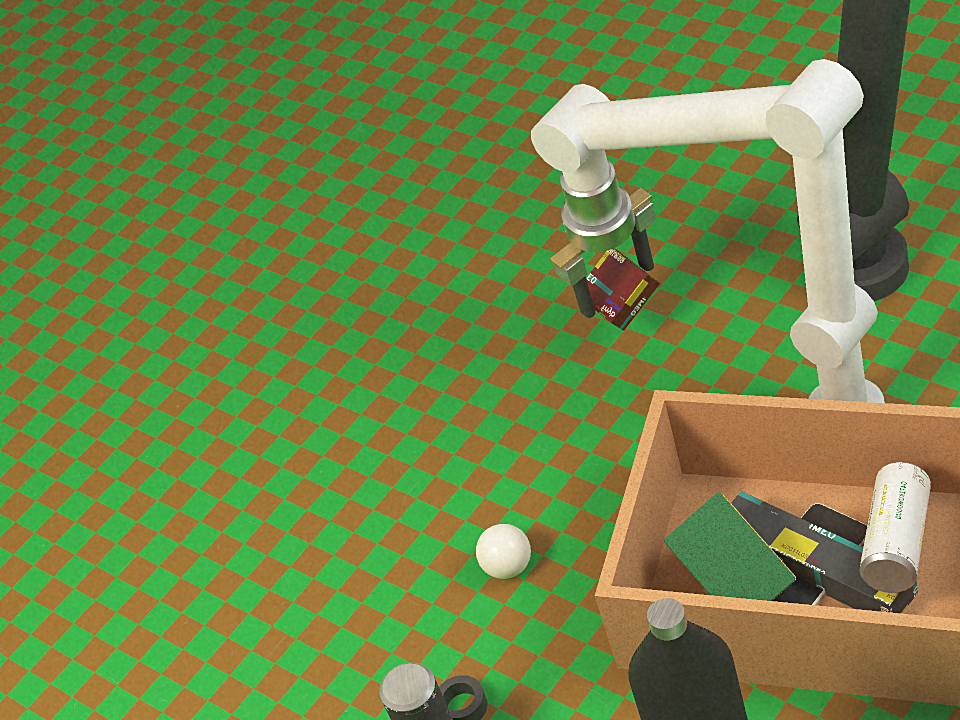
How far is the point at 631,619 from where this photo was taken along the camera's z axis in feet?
5.913

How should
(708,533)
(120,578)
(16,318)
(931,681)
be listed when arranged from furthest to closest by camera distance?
(16,318), (120,578), (708,533), (931,681)

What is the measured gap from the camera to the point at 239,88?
8.843 feet

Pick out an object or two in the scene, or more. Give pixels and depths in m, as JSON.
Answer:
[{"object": "can", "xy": [895, 527], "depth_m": 1.805}, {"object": "sponge", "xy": [728, 553], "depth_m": 1.848}]

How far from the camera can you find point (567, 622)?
6.318 feet

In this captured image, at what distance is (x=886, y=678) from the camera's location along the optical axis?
1.757 metres

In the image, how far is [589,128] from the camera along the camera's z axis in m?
1.872

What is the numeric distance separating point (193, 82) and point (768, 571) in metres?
1.278

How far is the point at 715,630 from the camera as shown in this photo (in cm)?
177.7

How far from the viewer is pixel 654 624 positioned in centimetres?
151.7

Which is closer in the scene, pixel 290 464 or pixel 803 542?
pixel 803 542

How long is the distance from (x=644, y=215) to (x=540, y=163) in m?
0.400

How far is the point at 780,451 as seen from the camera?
1.948 meters

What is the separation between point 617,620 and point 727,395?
0.879 feet

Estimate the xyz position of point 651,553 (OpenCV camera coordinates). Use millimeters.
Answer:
(173, 195, 1922)

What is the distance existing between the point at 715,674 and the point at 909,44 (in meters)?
1.151

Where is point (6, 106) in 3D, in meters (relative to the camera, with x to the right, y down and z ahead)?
(-0.695, -0.372, 2.800)

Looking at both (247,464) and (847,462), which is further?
(247,464)
